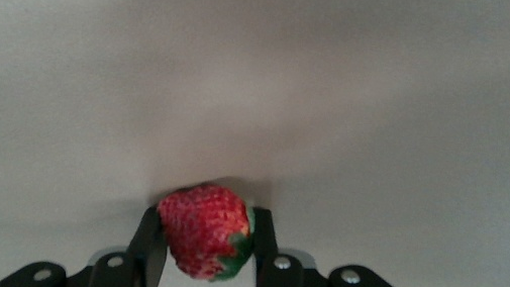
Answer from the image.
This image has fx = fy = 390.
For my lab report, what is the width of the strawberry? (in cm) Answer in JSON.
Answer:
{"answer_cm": 3.2}
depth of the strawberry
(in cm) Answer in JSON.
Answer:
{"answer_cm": 13.9}
